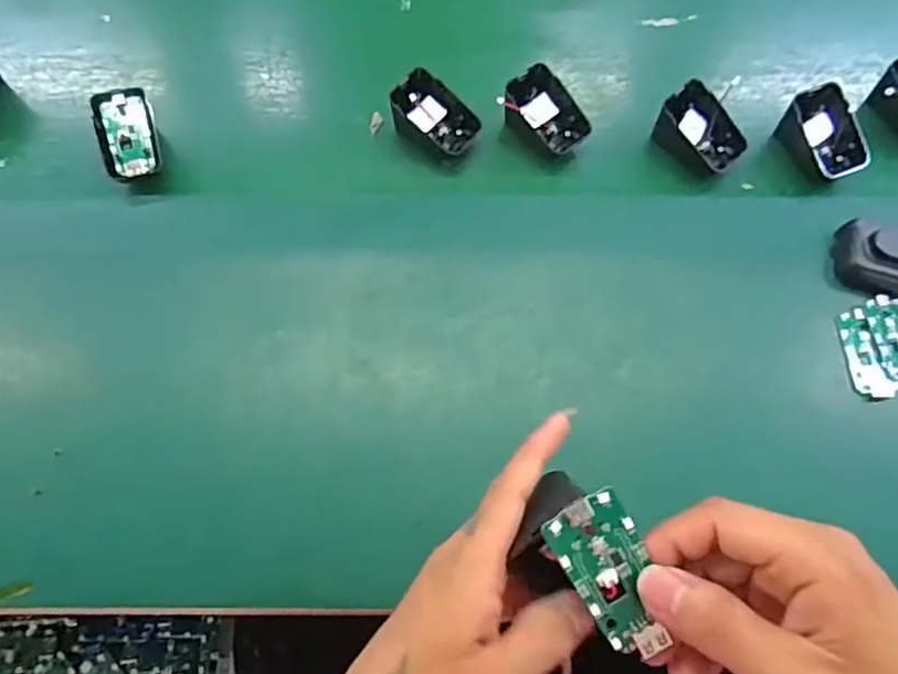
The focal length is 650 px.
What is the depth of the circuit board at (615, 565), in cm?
24.4
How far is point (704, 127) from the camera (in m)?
0.48
